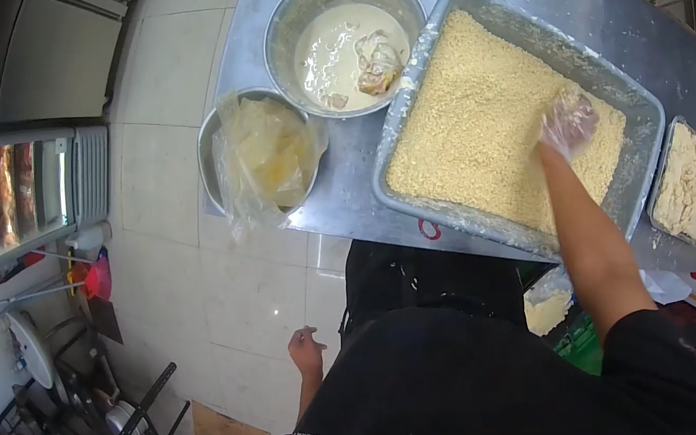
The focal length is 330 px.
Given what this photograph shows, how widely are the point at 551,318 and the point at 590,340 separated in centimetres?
98.6

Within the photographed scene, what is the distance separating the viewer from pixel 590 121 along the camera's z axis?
416mm

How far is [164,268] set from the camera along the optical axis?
1.725 meters

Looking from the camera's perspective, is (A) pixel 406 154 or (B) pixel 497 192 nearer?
(A) pixel 406 154

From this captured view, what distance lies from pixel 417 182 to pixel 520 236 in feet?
0.583

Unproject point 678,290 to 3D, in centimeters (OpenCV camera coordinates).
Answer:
(131.7, 33.4, 77.4)

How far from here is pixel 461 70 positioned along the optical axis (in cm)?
44.0

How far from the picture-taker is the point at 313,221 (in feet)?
1.937

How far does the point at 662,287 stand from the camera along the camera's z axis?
0.799m

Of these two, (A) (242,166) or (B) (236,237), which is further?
(B) (236,237)

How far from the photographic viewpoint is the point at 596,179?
0.470m

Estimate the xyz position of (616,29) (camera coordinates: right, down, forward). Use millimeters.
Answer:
(561, -422, 434)

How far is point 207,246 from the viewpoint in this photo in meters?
1.633

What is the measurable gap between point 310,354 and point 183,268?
137.0cm

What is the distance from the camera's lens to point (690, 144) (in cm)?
42.1

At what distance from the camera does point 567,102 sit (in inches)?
16.89

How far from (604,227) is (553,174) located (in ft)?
0.408

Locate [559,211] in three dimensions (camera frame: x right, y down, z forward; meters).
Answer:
(0.289, -0.006, 0.379)

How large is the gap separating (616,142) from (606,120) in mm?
48

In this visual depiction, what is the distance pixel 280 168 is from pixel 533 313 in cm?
104.1
